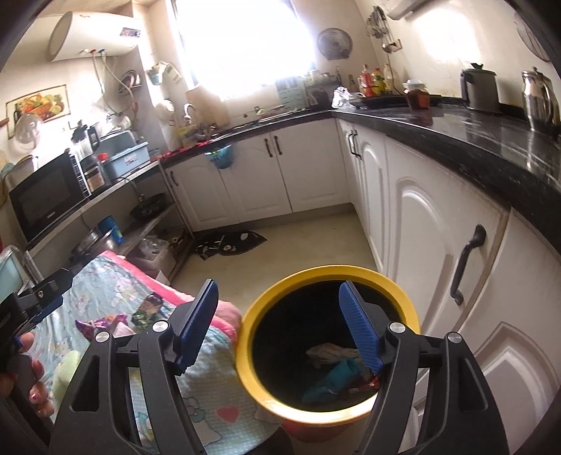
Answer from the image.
Of the spot at pixel (203, 369) and the spot at pixel (259, 145), the lower depth value goes to the spot at pixel (203, 369).
In this photo, of the spot at pixel (201, 190) and the spot at pixel (427, 134), the one closer to the camera is the spot at pixel (427, 134).
Along the viewing axis, the spot at pixel (260, 368) lies beyond the spot at pixel (214, 403) by 77 mm.
The spot at pixel (210, 224) sits 1665 mm from the camera.
